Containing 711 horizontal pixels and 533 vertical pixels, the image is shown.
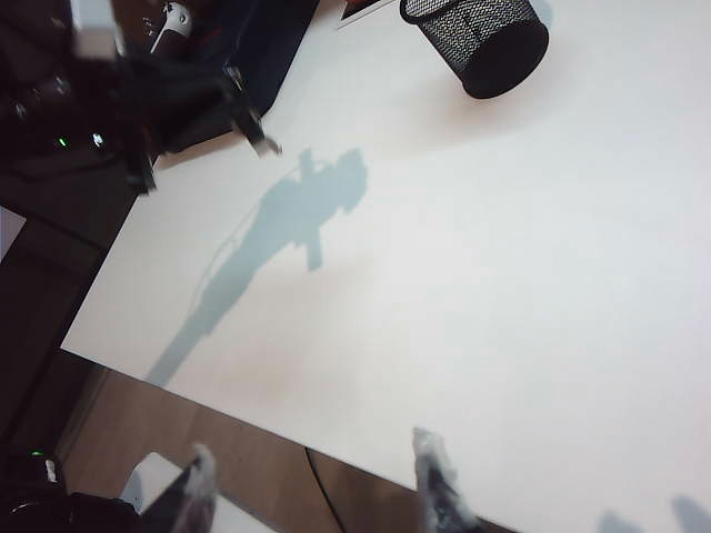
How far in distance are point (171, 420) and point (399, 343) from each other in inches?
71.39

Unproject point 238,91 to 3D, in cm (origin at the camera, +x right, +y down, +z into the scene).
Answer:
(-10.0, -14.1, 41.1)

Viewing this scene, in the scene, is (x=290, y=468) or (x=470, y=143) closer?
(x=470, y=143)

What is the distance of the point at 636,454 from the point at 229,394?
376mm

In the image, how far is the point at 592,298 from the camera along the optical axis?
0.306 metres

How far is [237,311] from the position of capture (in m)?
0.575

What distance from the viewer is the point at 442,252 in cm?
40.5

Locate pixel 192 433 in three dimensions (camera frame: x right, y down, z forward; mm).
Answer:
(-603, 602, 1809)

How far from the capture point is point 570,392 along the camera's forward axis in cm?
29.0

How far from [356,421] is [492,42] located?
335mm

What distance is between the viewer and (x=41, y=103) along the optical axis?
0.356 m

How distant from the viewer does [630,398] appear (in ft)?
0.881

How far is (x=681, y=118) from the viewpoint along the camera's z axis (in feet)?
1.049

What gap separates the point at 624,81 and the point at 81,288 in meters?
2.880

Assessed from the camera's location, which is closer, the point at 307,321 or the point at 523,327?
the point at 523,327

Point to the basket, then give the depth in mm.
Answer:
(481,39), 426 mm

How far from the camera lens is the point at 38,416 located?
2572 millimetres

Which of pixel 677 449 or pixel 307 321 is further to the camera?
pixel 307 321
